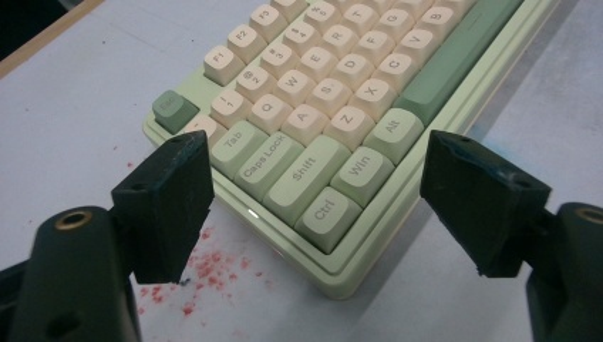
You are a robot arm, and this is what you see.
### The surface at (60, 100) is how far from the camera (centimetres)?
26.0 centimetres

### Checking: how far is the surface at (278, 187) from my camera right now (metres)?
0.129 metres

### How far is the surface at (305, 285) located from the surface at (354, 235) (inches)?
1.4 inches

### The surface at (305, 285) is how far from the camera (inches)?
5.3 inches

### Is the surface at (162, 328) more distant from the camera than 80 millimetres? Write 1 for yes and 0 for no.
1

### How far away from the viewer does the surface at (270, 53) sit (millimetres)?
165 millimetres

